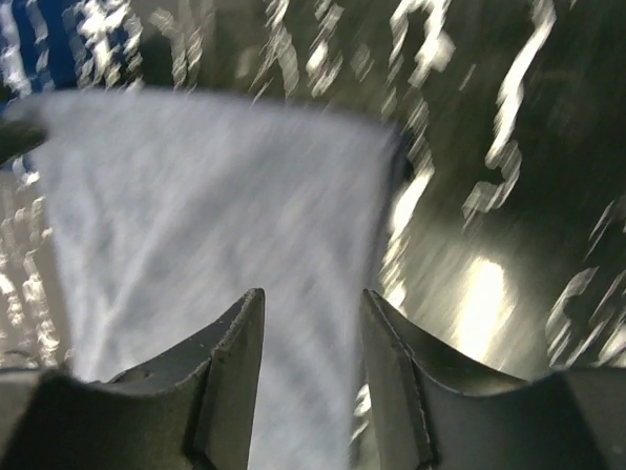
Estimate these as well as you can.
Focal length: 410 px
### depth from camera for the spot at x=278, y=417
about 28.8 centimetres

### Along the viewing direction, how far away is the spot at x=606, y=64?
about 15.4 centimetres

### Tell me how far into the scene the spot at x=162, y=6 sits, measured from the camera.
about 24.0 centimetres

### does the spot at x=320, y=270 exceed 57 centimetres in distance from the camera
Reply YES or NO.
NO

### How far away does the spot at x=171, y=330 sit from the point where this was shot?
about 31.6 centimetres

### Measured from the camera, is the spot at x=101, y=14 farther than the spot at x=321, y=197? Reply YES or NO.
YES

